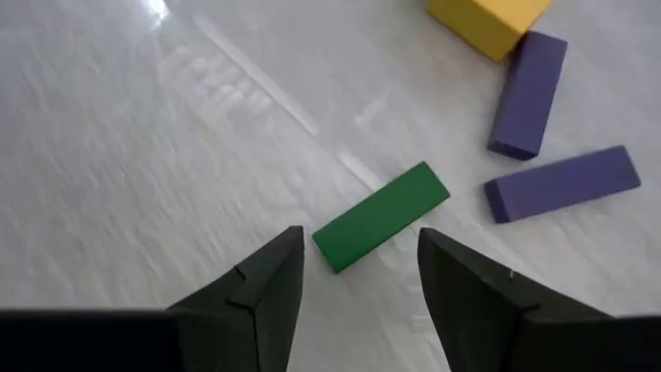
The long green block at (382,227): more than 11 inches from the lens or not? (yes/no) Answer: no
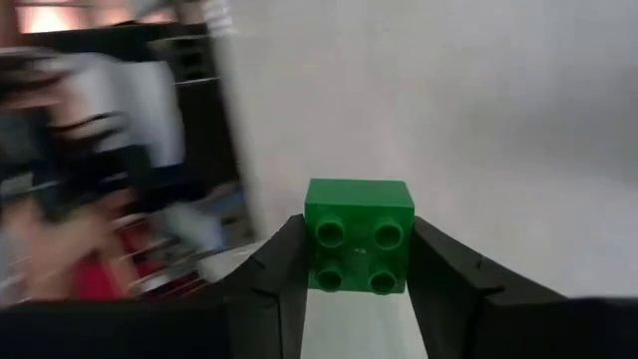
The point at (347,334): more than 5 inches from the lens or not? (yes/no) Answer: yes
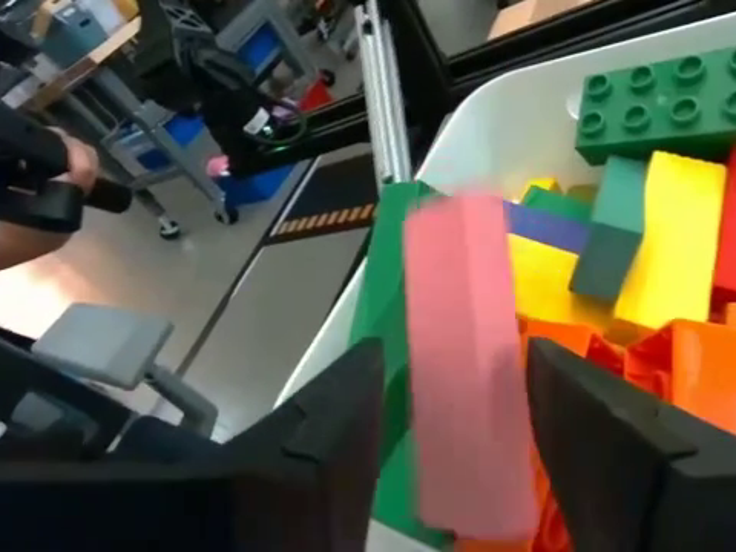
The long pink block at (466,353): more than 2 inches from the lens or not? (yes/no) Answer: yes
